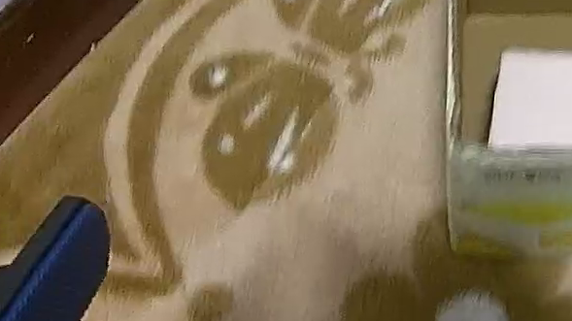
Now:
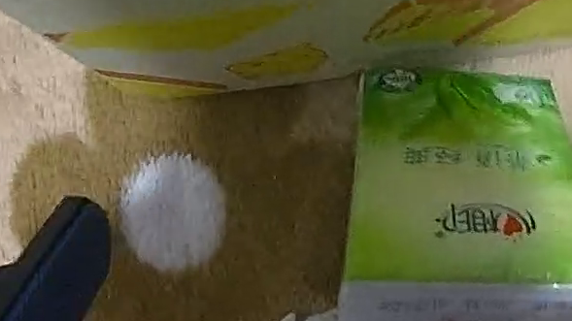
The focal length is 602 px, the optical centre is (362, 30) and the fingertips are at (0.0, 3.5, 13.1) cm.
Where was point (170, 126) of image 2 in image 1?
[475, 276]
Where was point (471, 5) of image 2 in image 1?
out of view
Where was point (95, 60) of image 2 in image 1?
[471, 225]
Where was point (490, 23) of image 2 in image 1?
out of view
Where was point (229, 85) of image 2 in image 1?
[530, 251]
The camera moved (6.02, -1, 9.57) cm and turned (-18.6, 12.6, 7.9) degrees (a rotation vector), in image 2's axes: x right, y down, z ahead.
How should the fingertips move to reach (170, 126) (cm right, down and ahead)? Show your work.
Same point in image 1: (475, 276)
Lens distortion: too large to triangulate
Depth by eye ≈ 17.7 cm
Right of the camera ≈ -5.9 cm
Down from the camera ≈ 3.0 cm
Offset = (right, down, depth) − fingertips = (-5.9, 3.0, 17.7) − (0.0, 3.5, 13.1) = (-5.9, -0.5, 4.6) cm
Would closing now pinch that exact spot? no
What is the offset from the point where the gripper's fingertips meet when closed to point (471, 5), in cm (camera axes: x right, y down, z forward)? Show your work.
Same point in image 1: out of view, so can't triangulate
Depth by eye ≈ 13.2 cm
Right of the camera = (x − centre x) × depth / focal length = (471 − 362) × 13.2 / 602 = 2.4 cm
Down from the camera = (y − centre y) × depth / focal length = (5 − 30) × 13.2 / 602 = -0.5 cm
Offset = (right, down, depth) − fingertips = (2.4, -0.5, 13.2) − (0.0, 3.5, 13.1) = (2.4, -4.0, 0.1) cm
Would closing now pinch that exact spot? no
